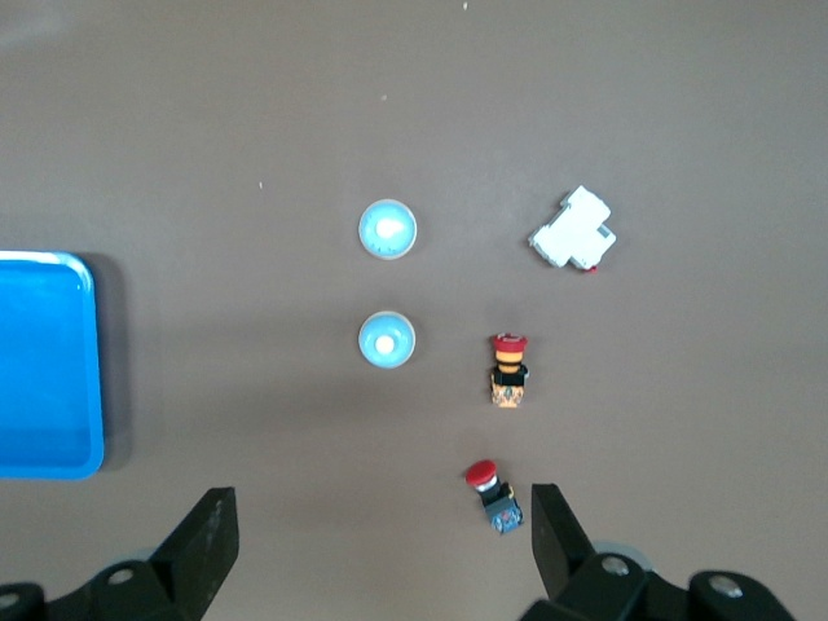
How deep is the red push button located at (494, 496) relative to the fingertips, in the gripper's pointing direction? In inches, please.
15.2in
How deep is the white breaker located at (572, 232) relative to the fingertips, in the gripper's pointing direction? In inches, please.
14.6in
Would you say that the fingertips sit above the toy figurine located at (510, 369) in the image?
no
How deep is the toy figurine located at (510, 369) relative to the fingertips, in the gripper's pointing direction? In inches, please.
15.0in
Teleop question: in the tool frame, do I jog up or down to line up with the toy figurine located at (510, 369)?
down
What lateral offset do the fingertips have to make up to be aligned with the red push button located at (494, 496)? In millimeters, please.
103mm to the right
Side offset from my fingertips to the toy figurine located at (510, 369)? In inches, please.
4.6in to the right
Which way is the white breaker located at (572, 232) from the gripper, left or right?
right
